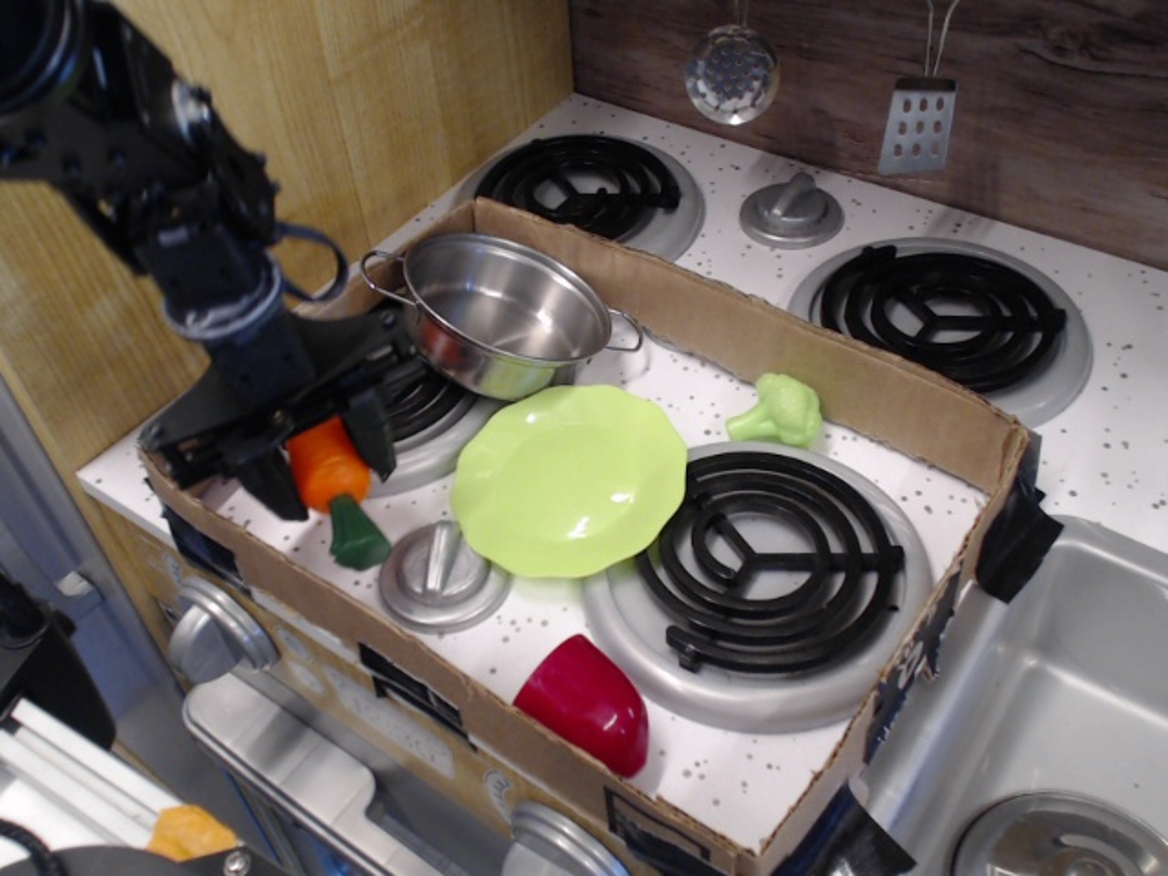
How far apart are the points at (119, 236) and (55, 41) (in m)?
0.111
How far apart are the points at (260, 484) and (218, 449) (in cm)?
2.1
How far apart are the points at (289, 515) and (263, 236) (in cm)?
12.9
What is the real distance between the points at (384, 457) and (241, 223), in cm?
11.9
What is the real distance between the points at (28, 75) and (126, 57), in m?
0.050
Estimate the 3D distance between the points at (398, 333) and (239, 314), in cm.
6.5
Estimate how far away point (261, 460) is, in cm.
40.7
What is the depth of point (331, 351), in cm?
40.4
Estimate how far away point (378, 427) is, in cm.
42.2
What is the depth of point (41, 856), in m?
0.273
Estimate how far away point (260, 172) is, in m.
0.362
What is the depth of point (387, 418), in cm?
42.2
